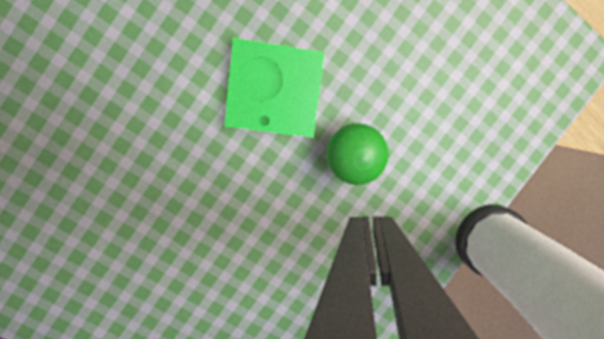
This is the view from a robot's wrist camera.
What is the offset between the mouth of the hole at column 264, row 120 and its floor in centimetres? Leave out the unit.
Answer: 1.0
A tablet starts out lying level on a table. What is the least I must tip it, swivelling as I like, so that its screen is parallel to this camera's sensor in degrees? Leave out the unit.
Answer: 12
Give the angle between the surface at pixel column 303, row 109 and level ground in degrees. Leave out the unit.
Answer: 0
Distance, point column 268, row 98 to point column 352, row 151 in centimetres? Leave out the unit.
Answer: 11.3
